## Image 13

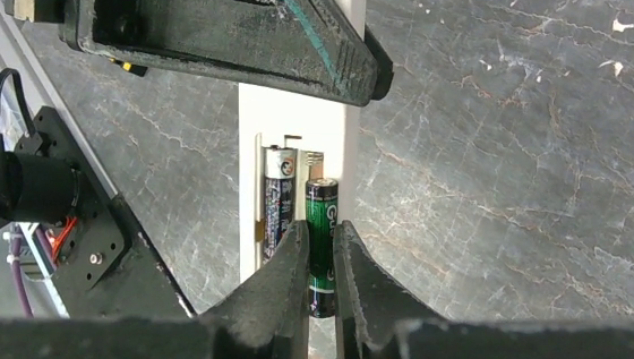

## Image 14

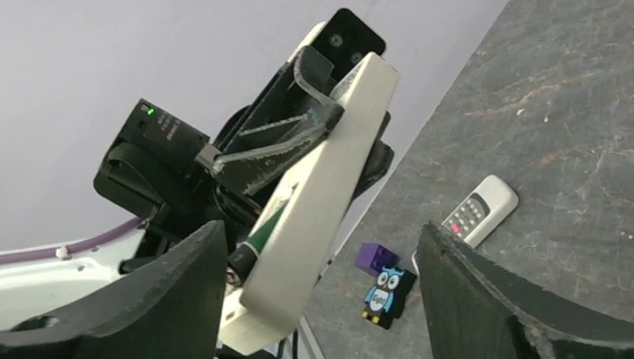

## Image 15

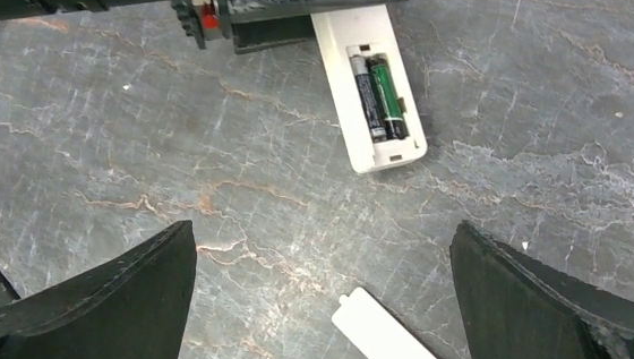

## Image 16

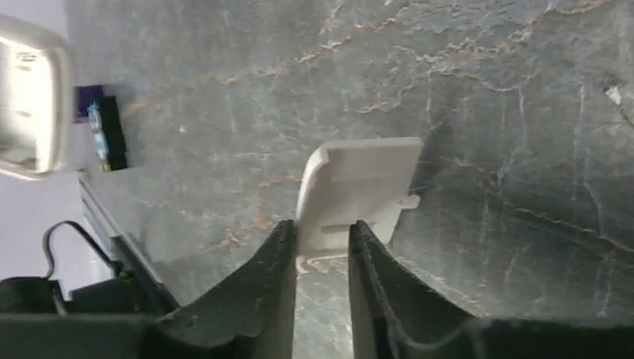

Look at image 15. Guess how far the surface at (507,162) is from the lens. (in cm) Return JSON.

{"answer_cm": 24.1}

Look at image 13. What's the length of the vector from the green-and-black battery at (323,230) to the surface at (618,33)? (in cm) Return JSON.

{"answer_cm": 24.0}

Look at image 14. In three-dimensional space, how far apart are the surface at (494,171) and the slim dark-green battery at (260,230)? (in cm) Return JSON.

{"answer_cm": 43.5}

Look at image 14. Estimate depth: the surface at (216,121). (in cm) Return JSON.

{"answer_cm": 73.3}

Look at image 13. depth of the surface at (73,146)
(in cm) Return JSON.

{"answer_cm": 48.9}

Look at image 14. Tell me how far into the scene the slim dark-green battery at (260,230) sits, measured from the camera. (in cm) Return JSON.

{"answer_cm": 16.7}

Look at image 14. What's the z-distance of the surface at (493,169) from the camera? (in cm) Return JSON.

{"answer_cm": 54.6}

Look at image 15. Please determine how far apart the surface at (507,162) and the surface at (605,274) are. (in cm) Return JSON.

{"answer_cm": 6.7}

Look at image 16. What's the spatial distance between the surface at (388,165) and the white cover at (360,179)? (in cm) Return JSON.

{"answer_cm": 0.9}

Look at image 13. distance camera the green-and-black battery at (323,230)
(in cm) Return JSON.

{"answer_cm": 14.4}

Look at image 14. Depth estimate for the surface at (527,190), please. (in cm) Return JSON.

{"answer_cm": 48.3}

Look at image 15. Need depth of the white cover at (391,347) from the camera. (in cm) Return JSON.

{"answer_cm": 24.5}

